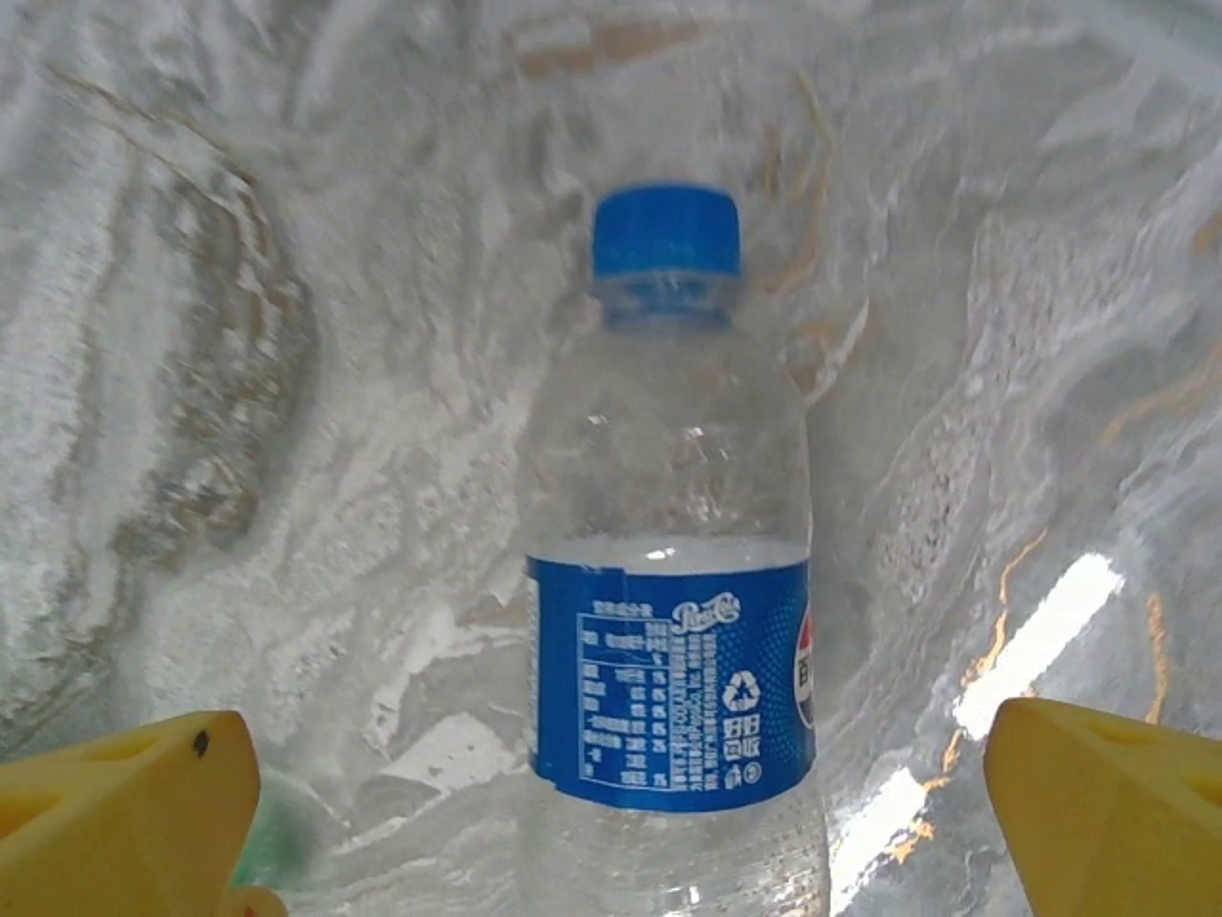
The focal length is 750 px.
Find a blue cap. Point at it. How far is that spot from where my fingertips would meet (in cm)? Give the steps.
Where the fingertips would meet: pixel (621, 741), depth ~ 9.3 cm
Blue cap: pixel (652, 228), depth ~ 14.1 cm
Ahead = object depth - fingertip depth = 14.1 - 9.3 = 4.8 cm
Right of the fingertips ~ 0.6 cm
Down from the fingertips ~ -7.9 cm
Distance = sqrt(ahead**2 + right**2 + down**2) = sqrt(4.8**2 + 0.6**2 + (-7.9)**2) = 9.3 cm
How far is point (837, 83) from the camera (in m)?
0.17
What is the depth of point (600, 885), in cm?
13.5
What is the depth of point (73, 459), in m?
0.22
